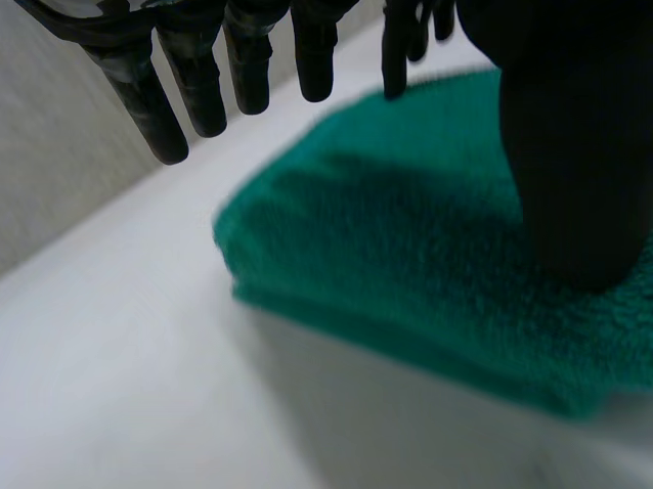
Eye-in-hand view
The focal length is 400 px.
Please report the distance between the lens and point <253, 391>. (Unit: cm) A rough figure will do. Just the number.
20

Please report the distance between the lens and point <52, 112>. (Unit: cm) A rough figure will do. Just the number.
56

Please report the distance between the lens and point <56, 126>. (Unit: cm) A rough figure will do. Just the number.
57

Please report the distance between the lens and point <163, 266>. (Unit: cm) A rough figure will do. Just the number.
34

Please report the distance between the lens and point <224, 158>. (Unit: cm) A rough figure will do. Just the number.
55

Please report the distance between the lens and point <63, 403>. (Unit: cm) A rough figure will do. Just the number.
24

How far is point <306, 113> to point <163, 266>? (Unit: cm) A rough figure will do. Just the number.
29

What's the camera depth reading for point <306, 113>? (Unit: cm) A rough figure will do. Just the number.
53

